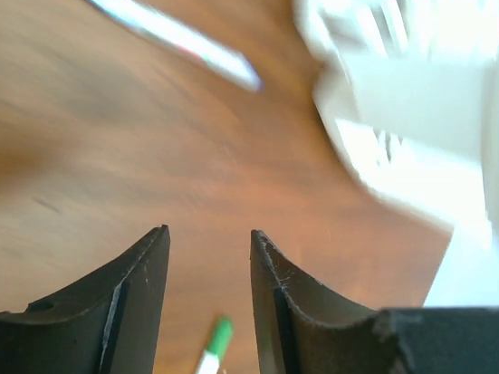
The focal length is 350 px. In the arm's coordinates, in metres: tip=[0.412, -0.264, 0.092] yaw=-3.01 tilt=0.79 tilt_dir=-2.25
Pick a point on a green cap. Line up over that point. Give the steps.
Green cap: pixel (223, 330)
Where the gripper would land: (134, 186)
Error right in the image ≈ 0.063 m
Error up in the image ≈ -0.137 m
Image right, in the arm's axes = (cos(yaw), sin(yaw)) = (cos(-3.01), sin(-3.01)) = (-0.991, -0.131)
Image up, in the arm's axes = (-sin(yaw), cos(yaw)) = (0.131, -0.991)
Move = error right × image right + error up × image up = 0.063 × (-0.991, -0.131) + (-0.137) × (0.131, -0.991) = (-0.080, 0.128) m
Goal = tip + move = (0.412, -0.264) + (-0.080, 0.128) = (0.332, -0.136) m
Distance to move = √((-0.080)² + 0.128²) = 0.151 m
Already lined up (within 0.02 m)? 0.151 ≥ 0.02, so no
